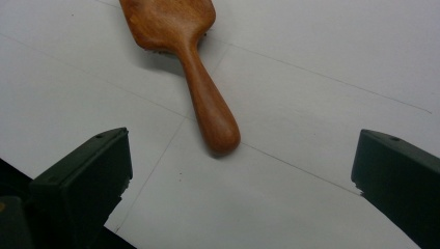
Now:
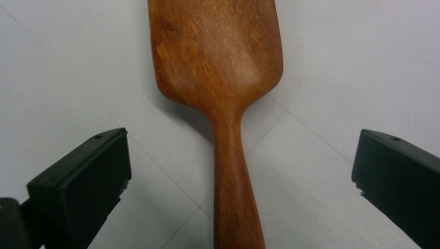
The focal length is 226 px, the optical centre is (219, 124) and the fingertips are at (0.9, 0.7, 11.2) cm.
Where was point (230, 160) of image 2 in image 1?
[195, 68]
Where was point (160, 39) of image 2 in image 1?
[131, 13]
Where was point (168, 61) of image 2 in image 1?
[139, 23]
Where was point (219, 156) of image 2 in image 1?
[186, 70]
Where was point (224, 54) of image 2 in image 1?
[173, 8]
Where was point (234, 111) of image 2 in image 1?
[188, 39]
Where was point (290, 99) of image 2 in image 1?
[230, 37]
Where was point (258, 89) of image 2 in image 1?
[202, 25]
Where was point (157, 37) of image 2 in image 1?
[128, 12]
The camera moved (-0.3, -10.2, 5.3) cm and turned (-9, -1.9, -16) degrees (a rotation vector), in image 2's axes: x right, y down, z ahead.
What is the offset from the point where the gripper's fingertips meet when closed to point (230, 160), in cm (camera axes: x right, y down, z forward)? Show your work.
In image 1: (195, 68)
Lens distortion: small
With the camera's turn undone = (195, 68) rotated by (9, 1.9, 16) degrees = (224, 25)
Shift in y = 25 - 160 = -135 px
Pixels from centre = 25 - 124 = -99 px
Depth = (focal length * move down - pixels from centre * move ahead) / shift = (226 * (-10.2) - (-99) * 5.3) / (-135) = (-2305.2 - (-524.7)) / (-135) = -1780.5 / (-135) = 13.2 cm
Right of the camera = (x - centre x) * depth / focal length = (230 - 219) * 13.2 / 226 = 0.6 cm
Down from the camera = (y - centre y) * depth / focal length = (160 - 124) * 13.2 / 226 = 2.1 cm
Offset = (right, down, depth) - fingertips = (0.6, 2.1, 13.2) - (0.9, 0.7, 11.2) = (-0.3, 1.4, 2.0) cm
Between the fingers? no
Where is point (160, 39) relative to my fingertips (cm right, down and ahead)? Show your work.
In image 1: (131, 13)
Lens distortion: small
With the camera's turn undone = (131, 13) rotated by (9, 1.9, 16) degrees = (173, -55)
Shift in y = -55 - 39 = -94 px
Pixels from centre = -55 - 124 = -179 px
Depth = (focal length * move down - pixels from centre * move ahead) / shift = (226 * (-10.2) - (-179) * 5.3) / (-94) = (-2305.2 - (-948.7)) / (-94) = -1356.5 / (-94) = 14.4 cm
Right of the camera = (x - centre x) * depth / focal length = (160 - 219) * 14.4 / 226 = -3.8 cm
Down from the camera = (y - centre y) * depth / focal length = (39 - 124) * 14.4 / 226 = -5.4 cm
Offset = (right, down, depth) - fingertips = (-3.8, -5.4, 14.4) - (0.9, 0.7, 11.2) = (-4.7, -6.1, 3.2) cm
Between the fingers? no
